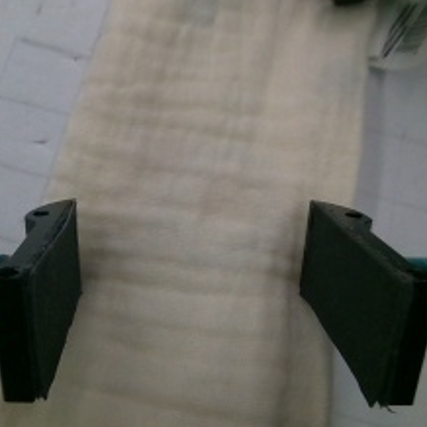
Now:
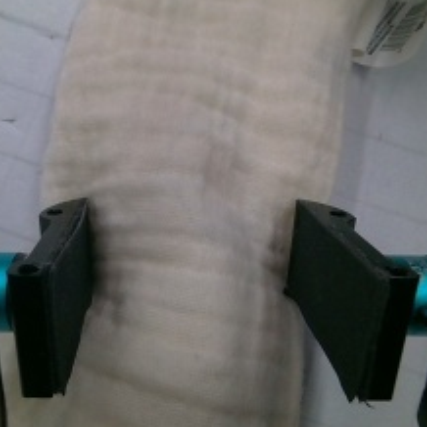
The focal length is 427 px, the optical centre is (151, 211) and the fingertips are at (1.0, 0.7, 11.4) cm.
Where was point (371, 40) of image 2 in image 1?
[385, 42]
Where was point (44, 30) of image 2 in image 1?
[67, 52]
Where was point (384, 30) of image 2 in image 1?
[398, 32]
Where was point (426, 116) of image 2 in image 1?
out of view
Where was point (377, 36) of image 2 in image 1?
[391, 38]
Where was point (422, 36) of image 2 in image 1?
out of view
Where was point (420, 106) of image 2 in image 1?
out of view
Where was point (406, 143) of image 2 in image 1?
out of view
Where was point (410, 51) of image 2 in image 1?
[426, 53]
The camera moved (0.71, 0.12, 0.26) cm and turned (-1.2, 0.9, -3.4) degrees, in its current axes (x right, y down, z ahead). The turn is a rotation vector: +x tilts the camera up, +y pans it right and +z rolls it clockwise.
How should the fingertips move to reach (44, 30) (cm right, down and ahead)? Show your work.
Same point in image 1: (67, 52)
Lens distortion: small
With the camera's turn undone = (67, 52) rotated by (1.2, -0.9, 3.4) degrees = (69, 36)
Parallax in x = 69 - 44 = 25 px
Pixels from centre = 69 - 151 = -82 px
Depth = (focal length × move right - pixels from centre × move ahead) / parallax = (427 × 0.71 - (-82) × 0.26) / 25 = (303.17 - (-21.32)) / 25 = 324.49 / 25 = 13.0 cm
Right of the camera = (x - centre x) × depth / focal length = (44 - 151) × 13.0 / 427 = -3.3 cm
Down from the camera = (y - centre y) × depth / focal length = (30 - 211) × 13.0 / 427 = -5.5 cm
Offset = (right, down, depth) - fingertips = (-3.3, -5.5, 13.0) - (1.0, 0.7, 11.4) = (-4.3, -6.2, 1.6) cm
Would closing now pinch that exact spot? no
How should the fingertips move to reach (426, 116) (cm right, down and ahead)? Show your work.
Same point in image 1: out of view, so can't triangulate
Estimated depth ≈ 12.5 cm
Right of the camera = (x - centre x) × depth / focal length = (426 - 151) × 12.5 / 427 = 8.1 cm
Down from the camera = (y - centre y) × depth / focal length = (116 - 211) × 12.5 / 427 = -2.8 cm
Offset = (right, down, depth) - fingertips = (8.1, -2.8, 12.5) - (1.0, 0.7, 11.4) = (7.1, -3.5, 1.1) cm
Would closing now pinch that exact spot? no
